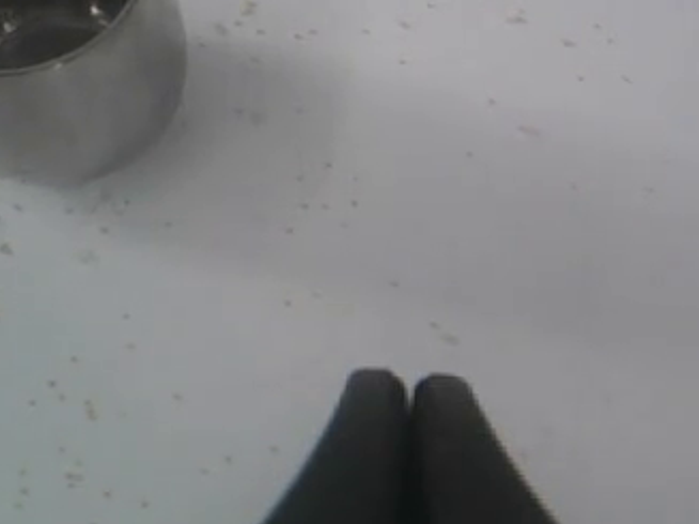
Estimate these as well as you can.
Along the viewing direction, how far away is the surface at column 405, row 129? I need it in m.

0.35m

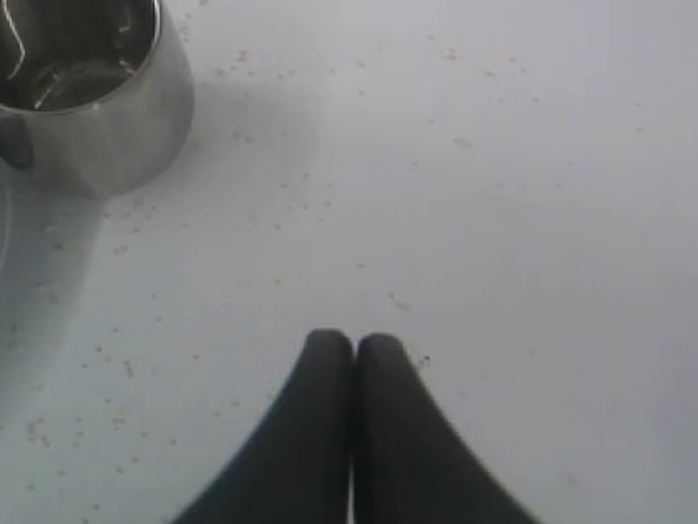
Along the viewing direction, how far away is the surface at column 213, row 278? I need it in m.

0.32m

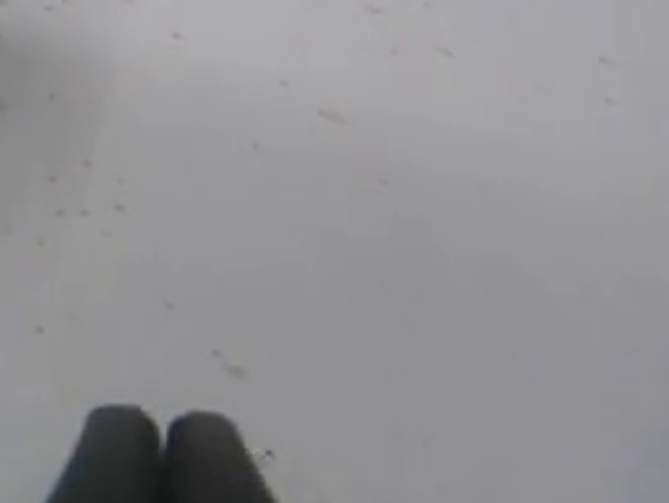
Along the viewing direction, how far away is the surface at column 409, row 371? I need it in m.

0.33m

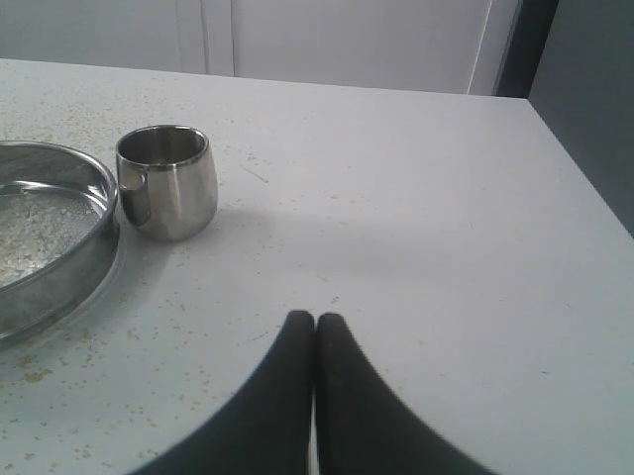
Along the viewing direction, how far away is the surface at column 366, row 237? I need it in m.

0.42m

